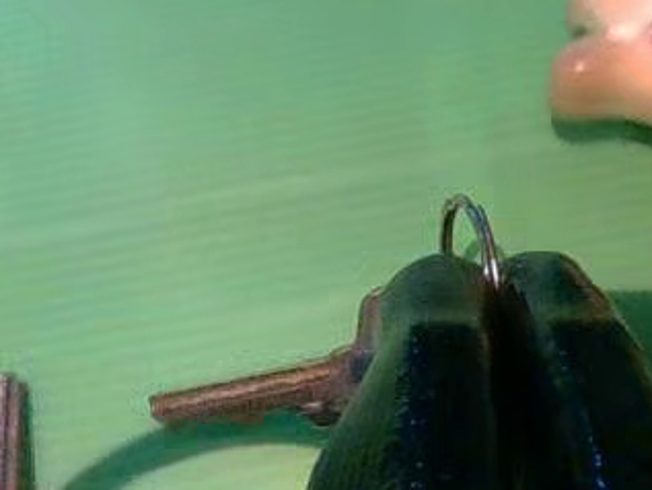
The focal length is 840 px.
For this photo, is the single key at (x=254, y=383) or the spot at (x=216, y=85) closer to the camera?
single key at (x=254, y=383)
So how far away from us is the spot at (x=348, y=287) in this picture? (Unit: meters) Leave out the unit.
0.128
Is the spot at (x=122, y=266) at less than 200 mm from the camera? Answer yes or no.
Yes
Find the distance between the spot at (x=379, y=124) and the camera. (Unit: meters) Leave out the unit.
0.142
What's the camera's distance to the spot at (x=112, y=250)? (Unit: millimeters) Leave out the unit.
139
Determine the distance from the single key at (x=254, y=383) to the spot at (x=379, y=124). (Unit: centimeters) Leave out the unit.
4.9
